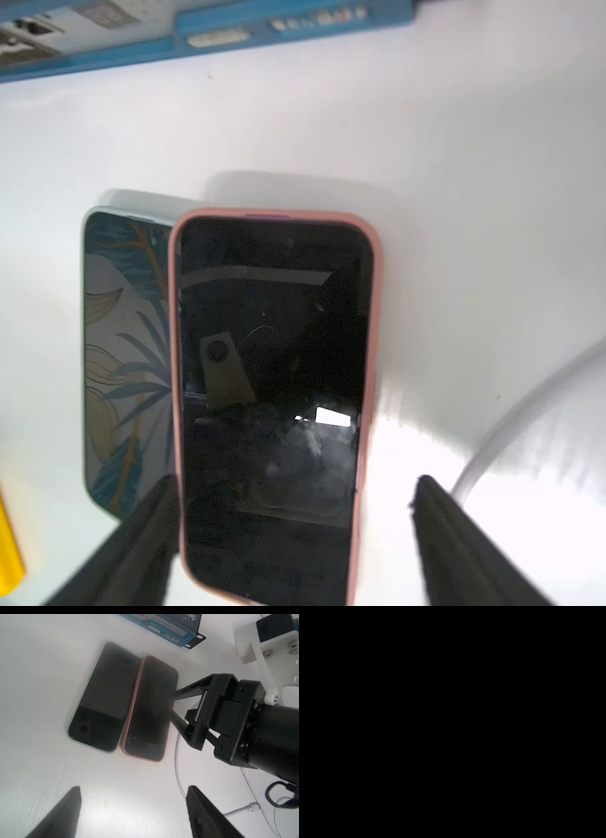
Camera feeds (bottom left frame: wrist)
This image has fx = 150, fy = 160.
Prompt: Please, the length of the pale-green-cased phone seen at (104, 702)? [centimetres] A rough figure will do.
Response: Roughly 15 cm.

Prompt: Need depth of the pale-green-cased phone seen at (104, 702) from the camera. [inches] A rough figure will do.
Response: Roughly 9 in from the viewpoint.

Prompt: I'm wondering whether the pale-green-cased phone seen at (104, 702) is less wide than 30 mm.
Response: no

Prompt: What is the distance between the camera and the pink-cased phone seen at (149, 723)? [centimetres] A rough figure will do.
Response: Depth: 24 cm.

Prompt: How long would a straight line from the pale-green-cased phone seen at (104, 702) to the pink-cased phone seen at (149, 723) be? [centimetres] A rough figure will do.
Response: Straight line: 7 cm.

